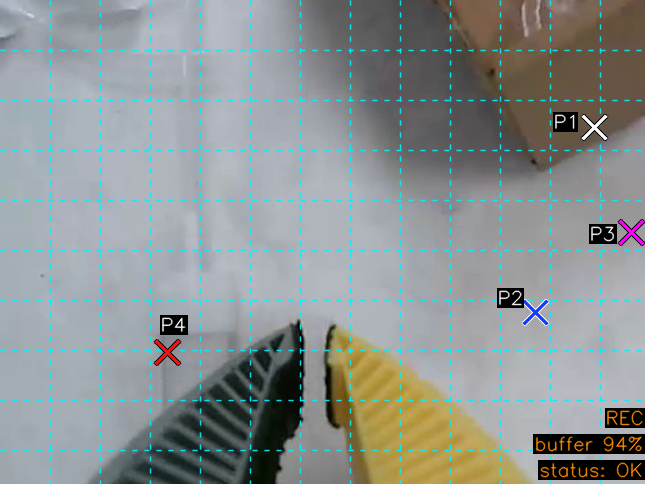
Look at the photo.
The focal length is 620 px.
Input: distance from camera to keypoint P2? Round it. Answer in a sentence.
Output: In this image, the depth of keypoint P2 is roughly 15 cm.
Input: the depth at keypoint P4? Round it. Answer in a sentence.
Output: Keypoint P4 lies at roughly 20 cm from the camera.
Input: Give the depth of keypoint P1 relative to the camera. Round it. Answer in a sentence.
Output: The z-distance from the camera to keypoint P1 is 14 cm.
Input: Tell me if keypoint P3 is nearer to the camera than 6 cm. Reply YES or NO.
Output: NO
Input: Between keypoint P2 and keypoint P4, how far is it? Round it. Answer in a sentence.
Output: Taking depth into account, keypoint P4 and keypoint P2 are 12 cm apart.
